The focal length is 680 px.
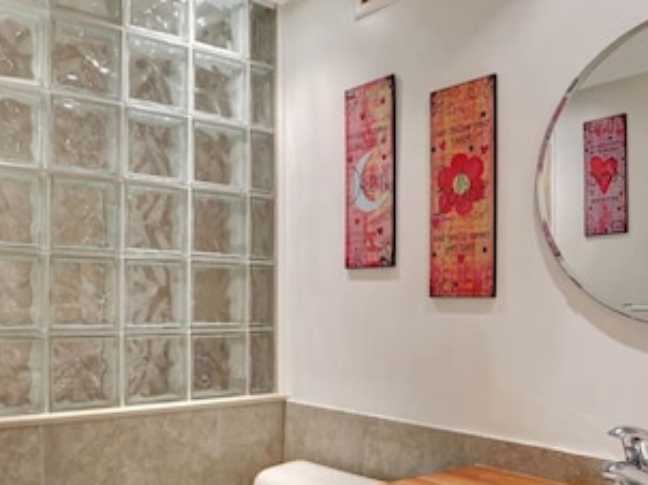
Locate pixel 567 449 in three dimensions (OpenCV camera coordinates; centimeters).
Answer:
(51, 44, 146)

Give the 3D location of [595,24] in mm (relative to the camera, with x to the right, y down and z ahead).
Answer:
(548, -441, 1503)

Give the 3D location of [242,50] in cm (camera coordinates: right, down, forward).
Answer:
(-27, -62, 224)

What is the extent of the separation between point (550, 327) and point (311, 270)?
32.5 inches

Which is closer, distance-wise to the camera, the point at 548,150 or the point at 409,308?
the point at 548,150

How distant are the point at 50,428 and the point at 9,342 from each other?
0.25 metres

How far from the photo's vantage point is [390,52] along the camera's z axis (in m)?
1.93

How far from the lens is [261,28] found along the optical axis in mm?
2310

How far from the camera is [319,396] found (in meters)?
2.07

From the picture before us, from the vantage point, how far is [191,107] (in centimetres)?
209

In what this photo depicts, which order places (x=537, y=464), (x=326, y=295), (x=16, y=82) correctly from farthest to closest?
(x=326, y=295) > (x=16, y=82) > (x=537, y=464)

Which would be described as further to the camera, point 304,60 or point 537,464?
point 304,60

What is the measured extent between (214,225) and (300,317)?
0.40 m

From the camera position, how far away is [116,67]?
1.94m

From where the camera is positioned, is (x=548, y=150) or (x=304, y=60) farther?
(x=304, y=60)

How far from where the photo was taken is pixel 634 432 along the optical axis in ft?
3.91

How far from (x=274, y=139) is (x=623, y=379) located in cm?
134

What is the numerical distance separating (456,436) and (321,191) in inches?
33.6

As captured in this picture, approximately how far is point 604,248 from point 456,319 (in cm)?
40

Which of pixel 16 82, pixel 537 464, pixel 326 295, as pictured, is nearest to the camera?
pixel 537 464

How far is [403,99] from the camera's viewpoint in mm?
1888

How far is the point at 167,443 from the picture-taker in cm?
190

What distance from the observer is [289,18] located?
229cm
